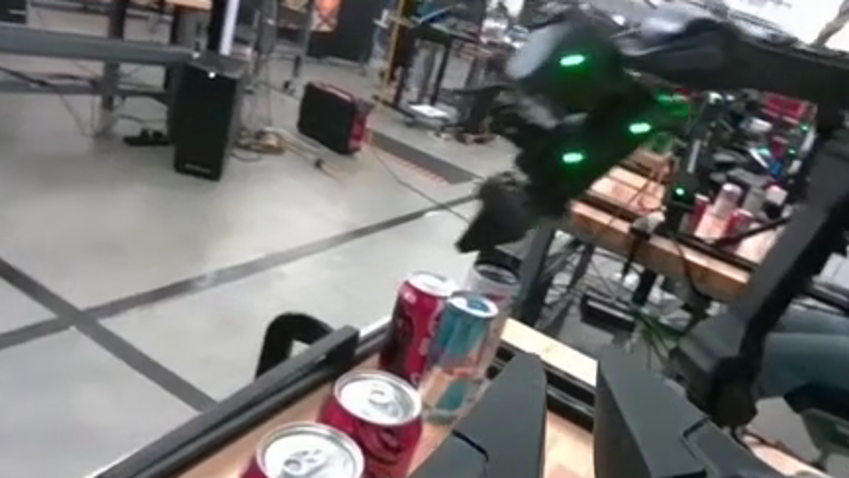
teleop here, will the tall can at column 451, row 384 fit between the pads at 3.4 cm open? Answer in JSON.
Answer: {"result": false}
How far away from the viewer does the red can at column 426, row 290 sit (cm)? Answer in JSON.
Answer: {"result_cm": 66.6}
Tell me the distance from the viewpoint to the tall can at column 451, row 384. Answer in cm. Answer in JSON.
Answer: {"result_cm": 65.9}
